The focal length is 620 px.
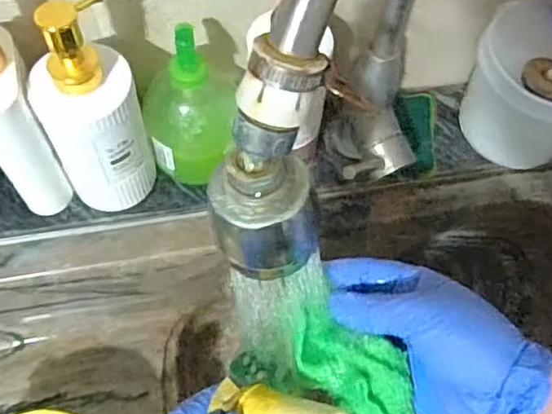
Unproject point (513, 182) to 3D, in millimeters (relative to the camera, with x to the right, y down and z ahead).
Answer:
(242, -25, 615)

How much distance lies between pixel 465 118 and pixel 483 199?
83mm

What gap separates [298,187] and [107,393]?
41.5cm

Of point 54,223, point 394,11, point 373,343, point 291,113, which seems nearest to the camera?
point 291,113

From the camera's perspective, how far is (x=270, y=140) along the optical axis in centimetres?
23.8

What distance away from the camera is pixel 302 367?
0.34 metres

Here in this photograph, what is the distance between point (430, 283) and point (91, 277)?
1.175 ft

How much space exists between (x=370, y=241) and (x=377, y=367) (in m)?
0.28

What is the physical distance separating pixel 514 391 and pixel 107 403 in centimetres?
40.8

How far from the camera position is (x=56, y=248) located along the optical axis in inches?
22.84

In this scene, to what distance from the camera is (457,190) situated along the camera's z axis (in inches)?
23.74

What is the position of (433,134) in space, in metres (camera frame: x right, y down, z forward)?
(0.160, -0.074, 0.613)

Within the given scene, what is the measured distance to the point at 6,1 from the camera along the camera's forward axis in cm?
46.1

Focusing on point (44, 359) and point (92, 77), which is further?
point (44, 359)

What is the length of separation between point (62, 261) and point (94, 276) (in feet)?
0.10

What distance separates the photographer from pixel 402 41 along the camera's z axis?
1.893 feet

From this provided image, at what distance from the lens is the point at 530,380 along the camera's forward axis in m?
0.29

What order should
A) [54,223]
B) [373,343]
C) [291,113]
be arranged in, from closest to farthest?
[291,113], [373,343], [54,223]

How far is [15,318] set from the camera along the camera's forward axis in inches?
24.32

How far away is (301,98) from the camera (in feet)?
0.75

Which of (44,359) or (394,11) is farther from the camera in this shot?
(44,359)

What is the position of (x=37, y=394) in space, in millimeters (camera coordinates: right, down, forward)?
(-221, 172, 611)

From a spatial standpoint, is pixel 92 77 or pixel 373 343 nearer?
pixel 373 343
